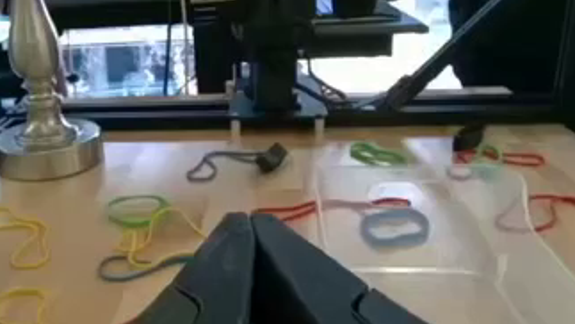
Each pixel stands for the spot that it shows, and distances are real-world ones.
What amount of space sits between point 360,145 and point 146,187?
0.858 feet

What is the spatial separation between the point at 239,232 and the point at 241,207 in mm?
454

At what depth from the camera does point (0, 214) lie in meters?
0.52

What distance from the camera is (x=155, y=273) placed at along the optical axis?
43.9 centimetres

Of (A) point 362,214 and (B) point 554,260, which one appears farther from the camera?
(A) point 362,214

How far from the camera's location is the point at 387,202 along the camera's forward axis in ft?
1.85

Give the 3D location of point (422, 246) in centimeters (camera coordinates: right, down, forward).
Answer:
(10.5, 6.7, 49.0)

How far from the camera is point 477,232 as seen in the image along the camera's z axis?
0.51 metres

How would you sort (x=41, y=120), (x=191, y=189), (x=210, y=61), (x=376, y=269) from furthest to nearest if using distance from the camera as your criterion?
(x=210, y=61), (x=41, y=120), (x=191, y=189), (x=376, y=269)

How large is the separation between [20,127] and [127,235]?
0.864 ft

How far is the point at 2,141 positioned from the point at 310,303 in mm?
640

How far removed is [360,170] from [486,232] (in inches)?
6.27

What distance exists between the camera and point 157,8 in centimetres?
109.3

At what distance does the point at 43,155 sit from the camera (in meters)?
0.59

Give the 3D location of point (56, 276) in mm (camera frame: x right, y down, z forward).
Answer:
(-180, 90, 428)

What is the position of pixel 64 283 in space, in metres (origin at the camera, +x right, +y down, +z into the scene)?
(-0.169, 0.094, 0.421)

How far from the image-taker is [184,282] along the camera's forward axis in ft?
0.25

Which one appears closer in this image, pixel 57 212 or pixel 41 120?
pixel 57 212

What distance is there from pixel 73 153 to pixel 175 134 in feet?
0.52

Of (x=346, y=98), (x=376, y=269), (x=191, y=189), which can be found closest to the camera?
(x=376, y=269)

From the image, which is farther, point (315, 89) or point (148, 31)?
point (148, 31)

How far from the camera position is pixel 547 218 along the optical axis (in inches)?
21.22

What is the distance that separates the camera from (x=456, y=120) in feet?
2.53
